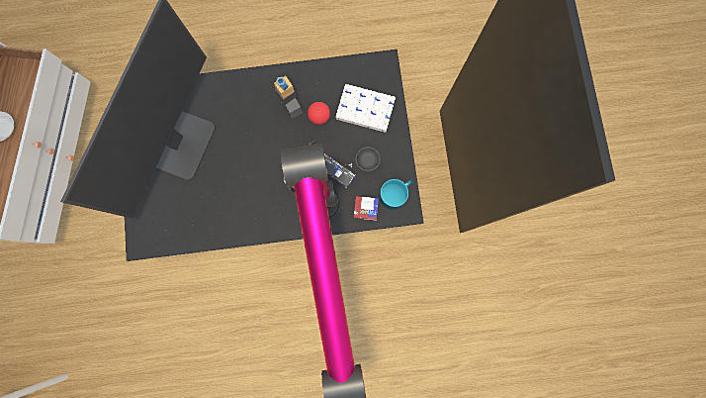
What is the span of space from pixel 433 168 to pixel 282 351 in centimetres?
118.8

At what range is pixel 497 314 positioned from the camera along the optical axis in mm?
2322

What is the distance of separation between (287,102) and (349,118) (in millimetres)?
218

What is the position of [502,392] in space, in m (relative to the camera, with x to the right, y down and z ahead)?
(0.716, 0.924, 2.268)

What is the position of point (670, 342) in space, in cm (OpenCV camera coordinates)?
(153.9, 69.1, 229.8)

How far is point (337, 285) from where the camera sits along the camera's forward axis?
991 mm

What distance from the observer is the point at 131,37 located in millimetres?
2550

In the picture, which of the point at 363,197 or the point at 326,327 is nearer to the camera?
the point at 326,327

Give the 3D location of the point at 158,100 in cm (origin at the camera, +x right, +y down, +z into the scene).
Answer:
(-56.7, -28.7, 135.9)

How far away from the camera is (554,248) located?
2368 mm

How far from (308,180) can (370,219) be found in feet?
2.099

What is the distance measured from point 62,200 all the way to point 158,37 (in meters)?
0.486

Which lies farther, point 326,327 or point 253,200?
point 253,200

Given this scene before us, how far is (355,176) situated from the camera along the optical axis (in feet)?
5.226

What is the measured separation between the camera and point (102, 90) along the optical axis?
250.6cm

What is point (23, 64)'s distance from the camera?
6.607 ft

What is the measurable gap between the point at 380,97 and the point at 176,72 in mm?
662

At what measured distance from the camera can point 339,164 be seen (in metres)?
1.571

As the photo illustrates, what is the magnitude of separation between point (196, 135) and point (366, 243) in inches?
42.15

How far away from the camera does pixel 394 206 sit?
151.0 cm
